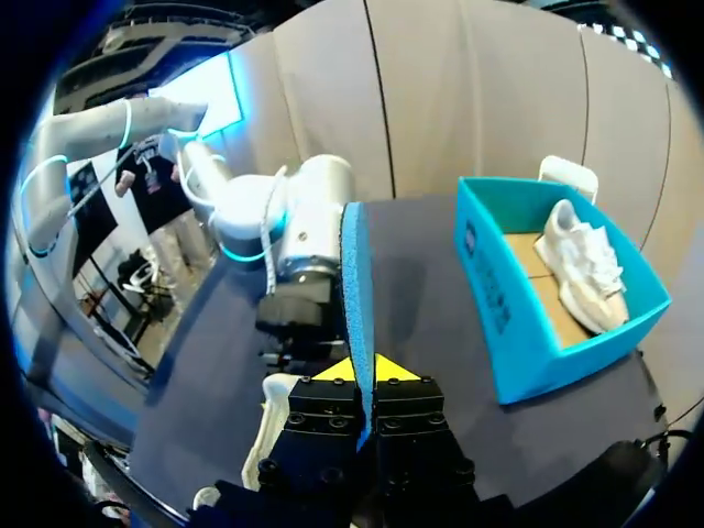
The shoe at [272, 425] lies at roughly 7.1 inches from the camera.
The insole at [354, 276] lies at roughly 3.8 inches from the camera.
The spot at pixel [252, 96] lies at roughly 48.2 inches from the camera.
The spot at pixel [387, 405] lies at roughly 3.0 inches from the camera.
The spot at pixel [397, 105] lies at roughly 42.7 inches from the camera.
